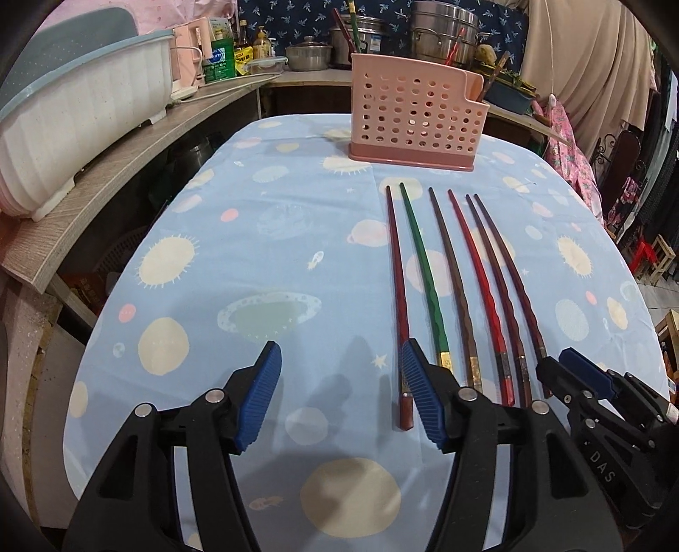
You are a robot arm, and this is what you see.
Measured in 3D, the distance from pixel <502, 128> to pixel <125, 300> is 1117 mm.
The estimated depth of pixel <460, 179> from the camera is 301 mm.
Of pixel <164, 124> and pixel <125, 300>, nearest the camera position is pixel <125, 300>.
